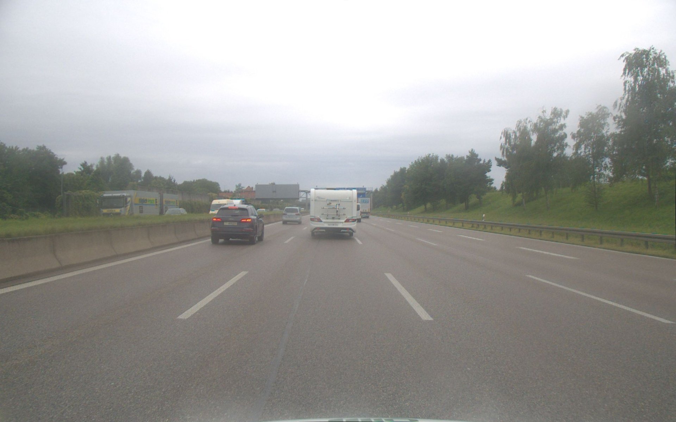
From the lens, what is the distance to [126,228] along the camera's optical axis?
731 inches

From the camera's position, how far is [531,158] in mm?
66574

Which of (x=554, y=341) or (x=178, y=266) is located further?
(x=178, y=266)

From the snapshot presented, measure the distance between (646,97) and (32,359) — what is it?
4812cm

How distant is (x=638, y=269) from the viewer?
16.0 meters

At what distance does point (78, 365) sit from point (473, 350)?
4.11 m

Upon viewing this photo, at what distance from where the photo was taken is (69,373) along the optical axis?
524cm

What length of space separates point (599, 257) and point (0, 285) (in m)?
18.0

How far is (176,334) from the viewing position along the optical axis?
275 inches

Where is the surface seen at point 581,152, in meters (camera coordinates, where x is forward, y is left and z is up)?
(54.33, -22.73, 5.01)

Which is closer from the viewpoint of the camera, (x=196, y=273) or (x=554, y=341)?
(x=554, y=341)

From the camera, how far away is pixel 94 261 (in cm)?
1527

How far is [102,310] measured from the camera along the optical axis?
333 inches

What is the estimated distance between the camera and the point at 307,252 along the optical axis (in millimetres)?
20586

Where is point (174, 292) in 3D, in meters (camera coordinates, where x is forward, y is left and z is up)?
(10.38, 3.08, -1.48)

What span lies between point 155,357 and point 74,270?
8840 millimetres

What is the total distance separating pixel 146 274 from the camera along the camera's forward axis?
13.0 metres

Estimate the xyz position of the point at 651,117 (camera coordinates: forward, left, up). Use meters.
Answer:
(43.22, -23.39, 6.51)

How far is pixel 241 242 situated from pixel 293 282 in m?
10.9

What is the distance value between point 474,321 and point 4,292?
26.3 feet

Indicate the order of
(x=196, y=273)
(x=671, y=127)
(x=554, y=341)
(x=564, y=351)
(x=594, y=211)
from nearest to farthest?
(x=564, y=351) → (x=554, y=341) → (x=196, y=273) → (x=671, y=127) → (x=594, y=211)

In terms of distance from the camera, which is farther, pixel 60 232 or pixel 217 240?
pixel 217 240

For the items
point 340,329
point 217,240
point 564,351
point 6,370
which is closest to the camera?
point 6,370
